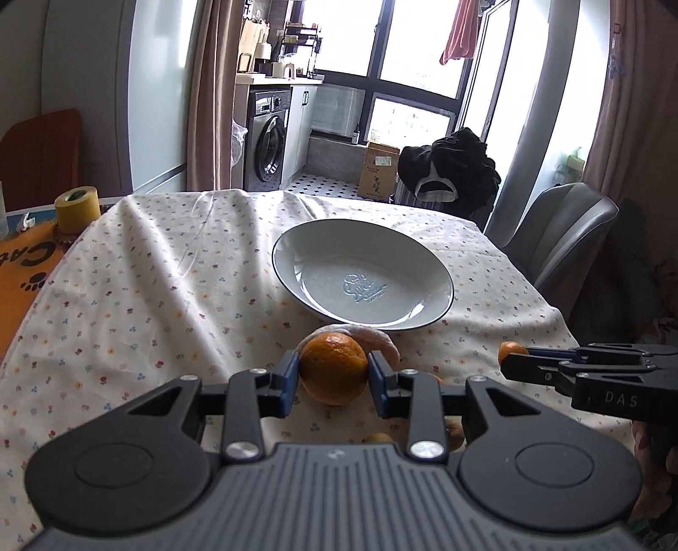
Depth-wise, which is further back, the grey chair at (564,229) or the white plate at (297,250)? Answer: the grey chair
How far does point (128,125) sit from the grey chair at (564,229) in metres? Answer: 1.560 m
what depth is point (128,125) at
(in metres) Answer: 0.711 m
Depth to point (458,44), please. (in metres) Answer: 1.514 m
